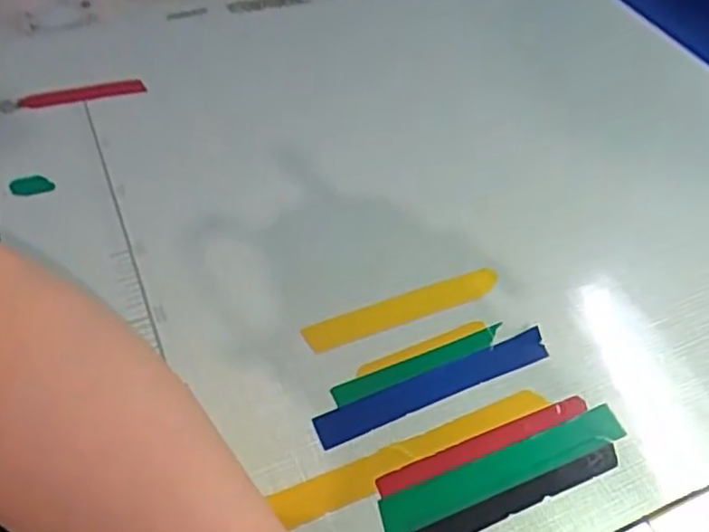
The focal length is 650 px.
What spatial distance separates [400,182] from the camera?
0.924 meters

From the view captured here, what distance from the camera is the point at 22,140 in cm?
41.5

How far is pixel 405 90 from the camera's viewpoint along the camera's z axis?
0.730 m

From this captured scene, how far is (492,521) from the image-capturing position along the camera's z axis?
10.77 inches

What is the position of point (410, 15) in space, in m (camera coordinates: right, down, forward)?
(0.049, -0.222, 0.573)

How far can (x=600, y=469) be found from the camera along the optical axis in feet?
0.956

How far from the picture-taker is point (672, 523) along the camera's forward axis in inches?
10.89

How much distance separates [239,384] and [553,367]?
155mm

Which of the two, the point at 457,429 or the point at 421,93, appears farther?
the point at 421,93

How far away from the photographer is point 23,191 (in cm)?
38.3

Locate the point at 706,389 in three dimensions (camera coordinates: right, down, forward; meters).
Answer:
(0.176, 0.062, 0.322)

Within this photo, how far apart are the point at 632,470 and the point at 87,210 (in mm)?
318

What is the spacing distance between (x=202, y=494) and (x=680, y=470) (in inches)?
8.43

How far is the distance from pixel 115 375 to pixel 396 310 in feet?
0.473

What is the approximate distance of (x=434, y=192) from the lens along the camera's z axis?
0.994 metres

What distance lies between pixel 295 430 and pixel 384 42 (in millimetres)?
413

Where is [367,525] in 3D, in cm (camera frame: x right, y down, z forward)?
(0.6, 10.9, 27.1)

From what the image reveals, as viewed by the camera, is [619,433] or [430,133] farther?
[430,133]

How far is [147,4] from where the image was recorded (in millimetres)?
533

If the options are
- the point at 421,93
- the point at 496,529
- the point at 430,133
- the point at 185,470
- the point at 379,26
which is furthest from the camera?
the point at 430,133

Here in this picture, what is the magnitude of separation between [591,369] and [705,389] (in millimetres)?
58

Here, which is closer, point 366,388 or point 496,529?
point 496,529

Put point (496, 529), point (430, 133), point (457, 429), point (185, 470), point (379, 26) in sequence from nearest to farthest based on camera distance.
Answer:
point (185, 470)
point (496, 529)
point (457, 429)
point (379, 26)
point (430, 133)
